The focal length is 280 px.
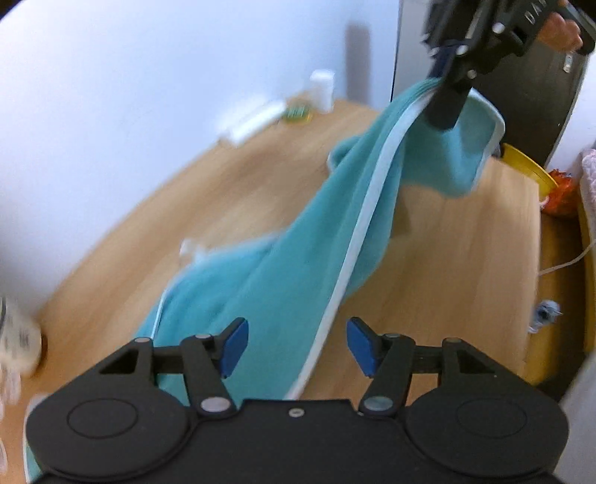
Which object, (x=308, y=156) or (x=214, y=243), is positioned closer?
(x=214, y=243)

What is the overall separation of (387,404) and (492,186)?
0.396 metres

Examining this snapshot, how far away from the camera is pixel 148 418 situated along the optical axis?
0.153ft

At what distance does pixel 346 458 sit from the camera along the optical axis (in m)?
0.041

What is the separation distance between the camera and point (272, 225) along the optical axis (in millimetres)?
313

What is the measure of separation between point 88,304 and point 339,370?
307 millimetres

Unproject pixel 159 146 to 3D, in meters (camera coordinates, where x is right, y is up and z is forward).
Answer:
(-0.201, 0.152, 0.357)

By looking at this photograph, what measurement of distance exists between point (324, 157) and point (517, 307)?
1.034 feet

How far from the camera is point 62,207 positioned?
10.48 inches

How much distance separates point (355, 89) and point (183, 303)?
0.730 metres

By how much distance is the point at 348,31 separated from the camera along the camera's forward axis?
1.764 ft

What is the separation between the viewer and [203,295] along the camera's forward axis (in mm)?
265

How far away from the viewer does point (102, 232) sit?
0.337m

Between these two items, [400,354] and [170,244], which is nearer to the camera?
[400,354]

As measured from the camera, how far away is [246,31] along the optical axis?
1.170 ft

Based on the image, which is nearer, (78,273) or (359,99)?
(78,273)

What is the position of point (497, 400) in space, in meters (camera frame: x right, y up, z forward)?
(0.050, -0.037, 0.048)
